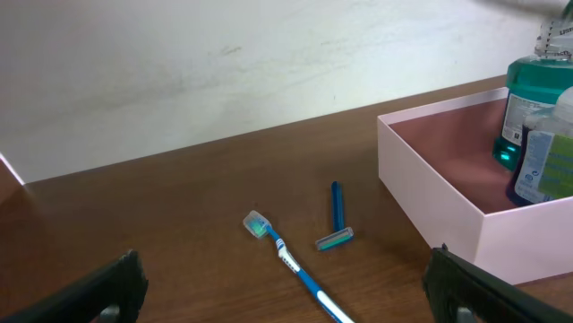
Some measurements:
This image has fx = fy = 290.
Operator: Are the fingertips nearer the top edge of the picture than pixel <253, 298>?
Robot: yes
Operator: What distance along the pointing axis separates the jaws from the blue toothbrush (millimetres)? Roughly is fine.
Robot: approx. 214 mm
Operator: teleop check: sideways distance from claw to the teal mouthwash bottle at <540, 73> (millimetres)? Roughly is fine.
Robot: 257 mm right
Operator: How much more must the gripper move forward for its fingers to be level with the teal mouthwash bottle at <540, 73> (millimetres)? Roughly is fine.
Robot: approx. 232 mm
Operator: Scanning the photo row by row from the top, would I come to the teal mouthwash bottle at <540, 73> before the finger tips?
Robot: yes
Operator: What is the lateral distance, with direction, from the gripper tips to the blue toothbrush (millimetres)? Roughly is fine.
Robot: 36 mm left
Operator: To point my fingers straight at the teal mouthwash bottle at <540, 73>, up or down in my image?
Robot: up
